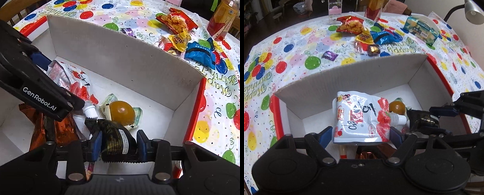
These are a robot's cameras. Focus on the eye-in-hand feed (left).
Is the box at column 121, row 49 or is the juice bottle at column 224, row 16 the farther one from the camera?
The juice bottle.
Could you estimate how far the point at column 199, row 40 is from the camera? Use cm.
37.9 cm.
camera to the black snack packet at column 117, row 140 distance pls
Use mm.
133 mm.
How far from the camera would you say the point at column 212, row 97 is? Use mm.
284 mm.
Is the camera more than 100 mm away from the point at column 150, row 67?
Yep.
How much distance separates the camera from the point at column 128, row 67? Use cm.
23.5 cm.
